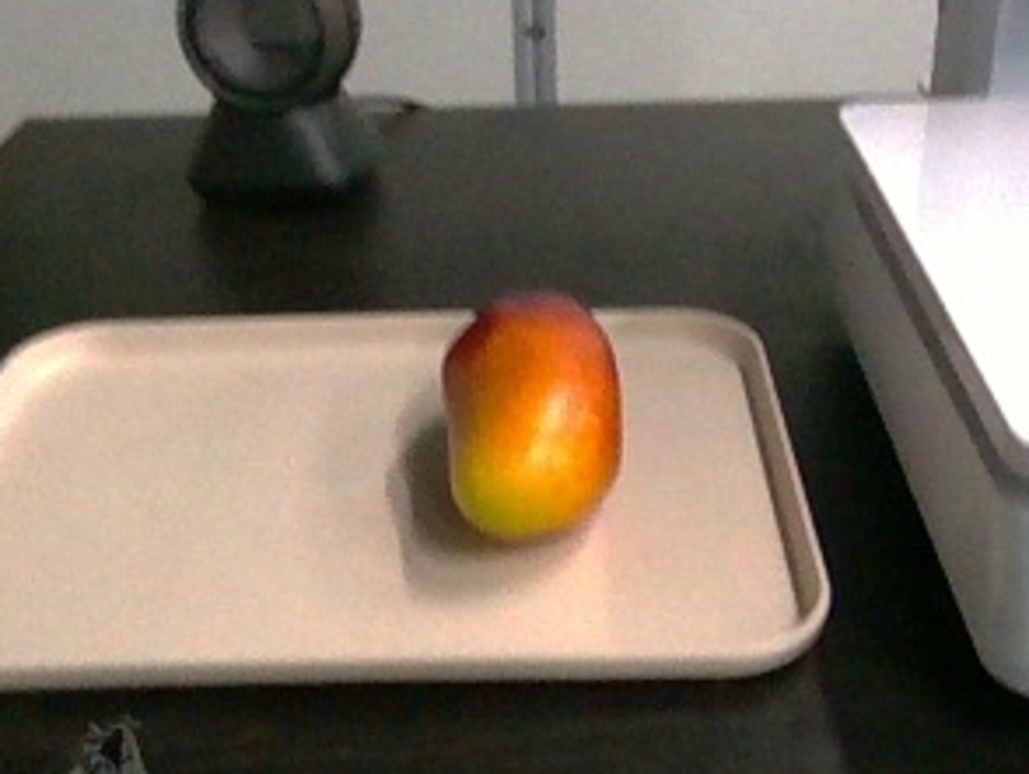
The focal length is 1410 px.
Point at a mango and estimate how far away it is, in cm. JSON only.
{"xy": [530, 418], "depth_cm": 44.3}
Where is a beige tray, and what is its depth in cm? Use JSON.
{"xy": [124, 558], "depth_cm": 46.6}
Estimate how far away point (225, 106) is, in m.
0.731
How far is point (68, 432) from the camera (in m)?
0.533
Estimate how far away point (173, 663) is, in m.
0.408
